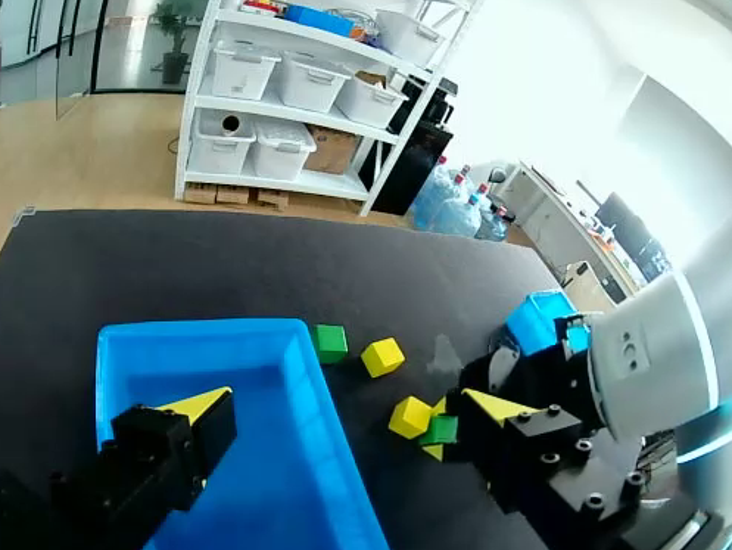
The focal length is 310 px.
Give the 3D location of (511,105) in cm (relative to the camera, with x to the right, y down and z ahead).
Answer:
(136.9, -155.8, 233.0)

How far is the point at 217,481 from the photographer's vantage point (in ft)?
0.612

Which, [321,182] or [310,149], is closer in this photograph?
[310,149]

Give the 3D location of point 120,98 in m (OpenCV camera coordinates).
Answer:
(-2.106, -1.577, 1.727)

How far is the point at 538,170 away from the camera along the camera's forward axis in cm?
253.3

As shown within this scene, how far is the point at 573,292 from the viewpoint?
1.712 m

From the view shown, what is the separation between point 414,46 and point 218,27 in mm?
1007

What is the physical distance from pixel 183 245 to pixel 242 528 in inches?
12.27

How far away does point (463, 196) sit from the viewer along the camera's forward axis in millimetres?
1783

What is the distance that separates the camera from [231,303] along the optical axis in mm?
311

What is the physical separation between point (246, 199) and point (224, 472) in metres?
1.516

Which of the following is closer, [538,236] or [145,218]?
[145,218]

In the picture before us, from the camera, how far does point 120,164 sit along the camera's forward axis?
4.195ft

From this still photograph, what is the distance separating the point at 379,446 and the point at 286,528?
12.5cm

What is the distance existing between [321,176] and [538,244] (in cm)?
245.2

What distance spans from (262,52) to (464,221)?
138.3 cm

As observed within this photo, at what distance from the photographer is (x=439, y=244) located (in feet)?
1.947

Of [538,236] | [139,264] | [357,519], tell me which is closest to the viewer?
[357,519]

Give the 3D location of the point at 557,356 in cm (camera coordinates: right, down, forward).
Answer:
(13.3, 5.5, 18.0)

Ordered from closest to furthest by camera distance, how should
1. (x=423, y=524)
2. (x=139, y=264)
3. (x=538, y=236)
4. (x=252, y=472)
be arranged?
1. (x=252, y=472)
2. (x=423, y=524)
3. (x=139, y=264)
4. (x=538, y=236)

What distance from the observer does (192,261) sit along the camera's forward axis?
0.319 meters

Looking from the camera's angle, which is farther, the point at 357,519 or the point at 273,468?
the point at 273,468

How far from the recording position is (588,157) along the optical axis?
111.68 inches
